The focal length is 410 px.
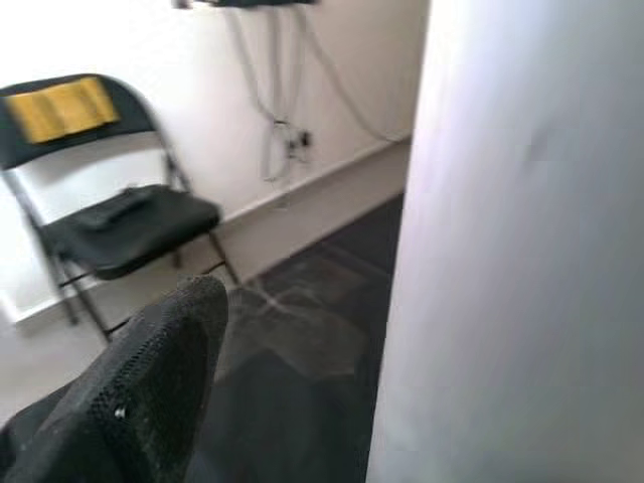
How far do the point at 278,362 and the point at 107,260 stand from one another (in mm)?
720

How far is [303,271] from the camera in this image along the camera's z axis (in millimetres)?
415

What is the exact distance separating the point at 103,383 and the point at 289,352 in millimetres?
275

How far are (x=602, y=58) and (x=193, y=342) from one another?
0.088 meters

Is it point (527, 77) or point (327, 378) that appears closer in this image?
point (527, 77)

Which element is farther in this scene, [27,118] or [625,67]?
[27,118]

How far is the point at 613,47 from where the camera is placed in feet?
0.220

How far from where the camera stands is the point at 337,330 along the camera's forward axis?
1.153ft

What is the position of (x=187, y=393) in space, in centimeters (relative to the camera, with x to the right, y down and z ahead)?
(-2.5, 2.9, 7.5)

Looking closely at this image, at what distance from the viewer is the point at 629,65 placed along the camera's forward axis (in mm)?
67

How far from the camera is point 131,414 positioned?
0.063m

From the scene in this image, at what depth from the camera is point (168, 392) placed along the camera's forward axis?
0.070 metres

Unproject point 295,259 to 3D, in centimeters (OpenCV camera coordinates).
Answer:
(-2.9, 2.3, 43.2)

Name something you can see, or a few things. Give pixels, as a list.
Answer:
- folding chair (112, 220)

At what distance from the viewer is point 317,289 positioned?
0.393 meters

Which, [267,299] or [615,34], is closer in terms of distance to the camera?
[615,34]

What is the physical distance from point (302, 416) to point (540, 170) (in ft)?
0.835

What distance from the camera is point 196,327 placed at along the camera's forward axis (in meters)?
0.081
